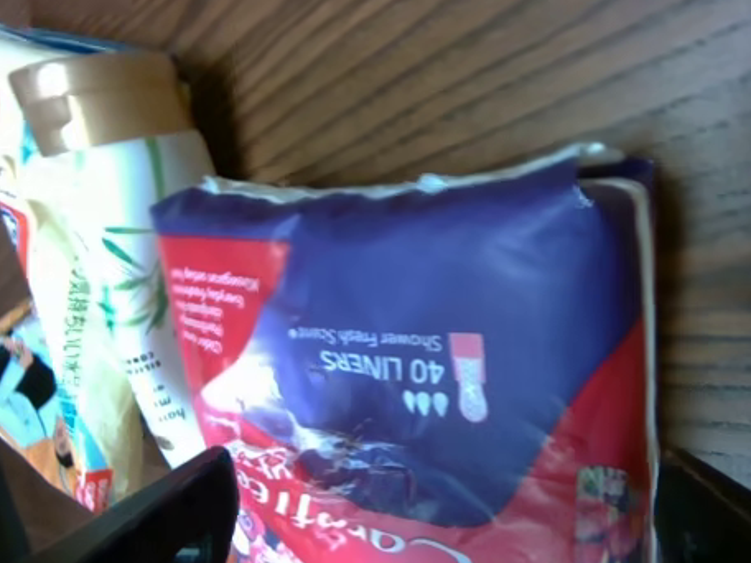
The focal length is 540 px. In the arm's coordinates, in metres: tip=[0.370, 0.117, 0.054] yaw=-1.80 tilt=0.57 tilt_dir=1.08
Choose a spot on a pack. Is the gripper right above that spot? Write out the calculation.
Pack: at (414, 367)
Going straight down, the gripper lands at: (457, 463)
Error right in the image: about -0.009 m
Error up in the image: about 0.017 m
Image right, in the arm's axes = (cos(yaw), sin(yaw)) = (cos(-1.80), sin(-1.80)) = (-0.227, -0.974)
Image up, in the arm's axes = (-sin(yaw), cos(yaw)) = (0.974, -0.227)
Move = error right * image right + error up * image up = -0.009 * (-0.227, -0.974) + 0.017 * (0.974, -0.227) = (0.019, 0.005) m
Goal = tip + move = (0.370, 0.117) + (0.019, 0.005) = (0.389, 0.122) m
Length of the move = sqrt(0.019^2 + 0.005^2) = 0.01965 m
Lined up (within 0.02 m)? 0.01965 < 0.02, so yes
